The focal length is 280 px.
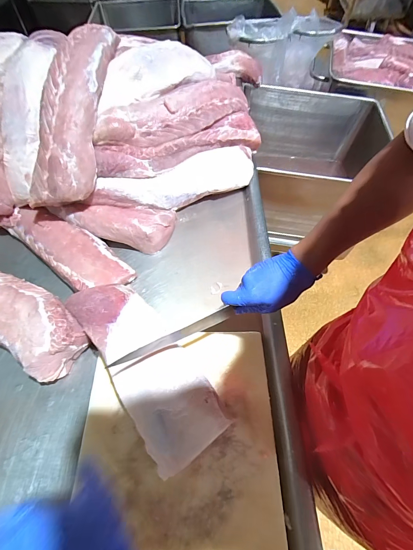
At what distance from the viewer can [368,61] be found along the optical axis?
5.261ft

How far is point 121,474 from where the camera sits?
42.8 cm

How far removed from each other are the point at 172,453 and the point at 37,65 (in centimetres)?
83.2

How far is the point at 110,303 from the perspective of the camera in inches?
20.05

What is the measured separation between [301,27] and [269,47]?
19.8cm

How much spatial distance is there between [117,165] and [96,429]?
0.56 metres

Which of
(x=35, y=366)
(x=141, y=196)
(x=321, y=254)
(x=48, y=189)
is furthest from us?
(x=141, y=196)

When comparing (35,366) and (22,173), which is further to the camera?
(22,173)

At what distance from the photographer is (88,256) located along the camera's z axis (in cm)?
62.3

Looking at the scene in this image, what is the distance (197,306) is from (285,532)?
1.230ft

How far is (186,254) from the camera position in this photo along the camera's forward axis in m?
0.69

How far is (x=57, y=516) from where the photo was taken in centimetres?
24.9

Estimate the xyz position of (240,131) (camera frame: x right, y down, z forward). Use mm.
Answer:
(96, -407, 799)

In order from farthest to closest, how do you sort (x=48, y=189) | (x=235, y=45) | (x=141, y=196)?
(x=235, y=45) → (x=141, y=196) → (x=48, y=189)

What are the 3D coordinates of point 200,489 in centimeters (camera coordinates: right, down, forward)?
(-0.9, 31.7, 41.6)

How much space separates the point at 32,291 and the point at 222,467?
0.47 meters

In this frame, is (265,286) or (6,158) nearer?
(265,286)

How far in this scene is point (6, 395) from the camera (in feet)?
1.69

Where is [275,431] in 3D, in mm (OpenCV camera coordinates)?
(113, 259, 467)

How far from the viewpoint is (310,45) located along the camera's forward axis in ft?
5.24

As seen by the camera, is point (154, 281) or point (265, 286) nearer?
point (265, 286)

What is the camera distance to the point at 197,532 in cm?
38.8

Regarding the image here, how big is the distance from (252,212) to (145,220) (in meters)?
0.28
